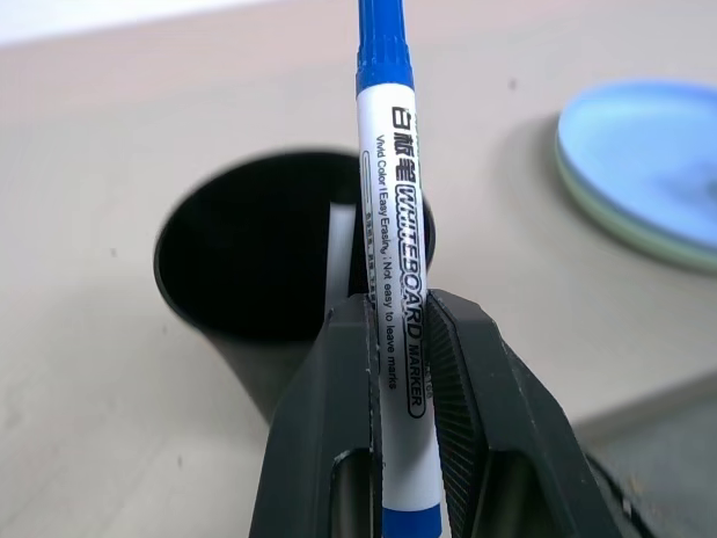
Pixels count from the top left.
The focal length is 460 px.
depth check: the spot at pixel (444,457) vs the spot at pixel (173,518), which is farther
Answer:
spot at pixel (173,518)
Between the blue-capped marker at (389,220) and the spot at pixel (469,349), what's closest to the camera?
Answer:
spot at pixel (469,349)
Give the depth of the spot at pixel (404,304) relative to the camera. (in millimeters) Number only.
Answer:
98
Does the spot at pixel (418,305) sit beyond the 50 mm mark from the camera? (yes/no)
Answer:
yes
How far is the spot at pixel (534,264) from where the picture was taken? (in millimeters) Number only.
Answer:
265
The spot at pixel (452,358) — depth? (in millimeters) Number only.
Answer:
73
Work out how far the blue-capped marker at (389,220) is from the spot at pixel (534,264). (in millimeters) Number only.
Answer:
192
